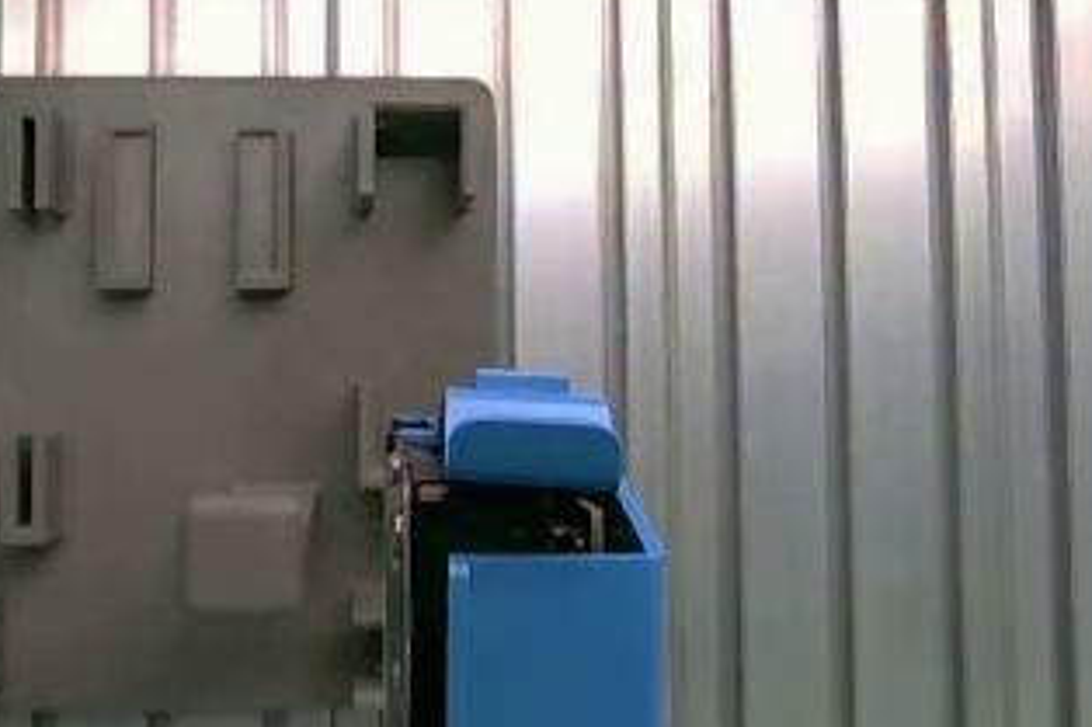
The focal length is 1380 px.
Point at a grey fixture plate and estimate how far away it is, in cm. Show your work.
Location: (179, 290)
Edge pixels: (193, 706), (197, 80)
Size in the image = √((197 - 193)² + (706 - 80)²) = 626 px
Physical size ≈ 21.3 cm
Depth = focal length × physical size / size in the image = 1380 × 21.3 / 626 = 47.0 cm
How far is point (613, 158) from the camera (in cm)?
48.9
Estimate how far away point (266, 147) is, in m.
0.466
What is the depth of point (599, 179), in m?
0.487
